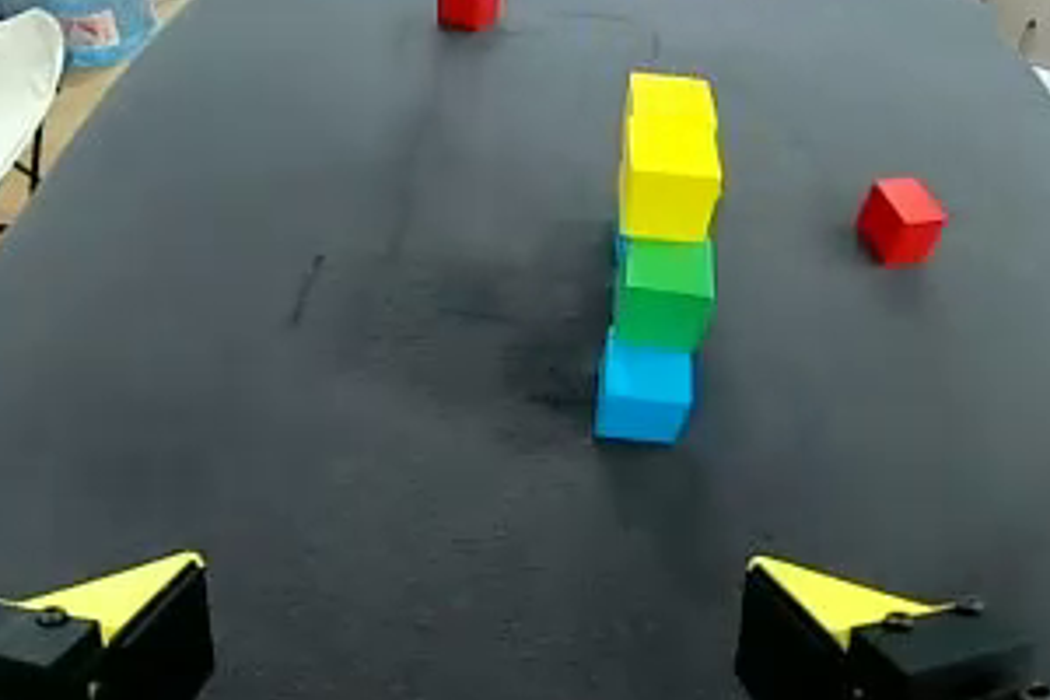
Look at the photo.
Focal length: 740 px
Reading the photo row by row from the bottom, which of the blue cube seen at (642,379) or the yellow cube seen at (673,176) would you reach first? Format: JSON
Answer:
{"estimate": "the blue cube"}
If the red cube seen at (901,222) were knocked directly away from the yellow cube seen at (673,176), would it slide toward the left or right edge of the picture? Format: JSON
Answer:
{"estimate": "right"}
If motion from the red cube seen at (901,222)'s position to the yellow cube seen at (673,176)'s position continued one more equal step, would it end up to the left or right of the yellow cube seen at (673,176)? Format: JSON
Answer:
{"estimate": "left"}
